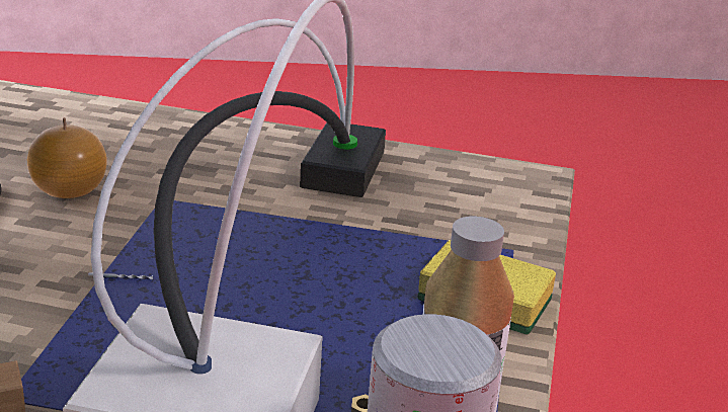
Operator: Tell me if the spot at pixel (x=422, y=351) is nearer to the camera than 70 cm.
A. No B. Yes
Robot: B.
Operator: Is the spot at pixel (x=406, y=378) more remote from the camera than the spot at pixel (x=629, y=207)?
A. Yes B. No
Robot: B.
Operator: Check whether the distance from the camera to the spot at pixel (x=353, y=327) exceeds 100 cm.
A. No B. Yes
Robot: A.
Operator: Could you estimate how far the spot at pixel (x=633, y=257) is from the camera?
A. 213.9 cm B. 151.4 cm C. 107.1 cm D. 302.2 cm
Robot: A.
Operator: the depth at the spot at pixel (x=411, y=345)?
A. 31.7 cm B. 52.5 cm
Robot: B.
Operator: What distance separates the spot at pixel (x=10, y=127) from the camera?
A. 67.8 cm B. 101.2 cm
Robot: B.
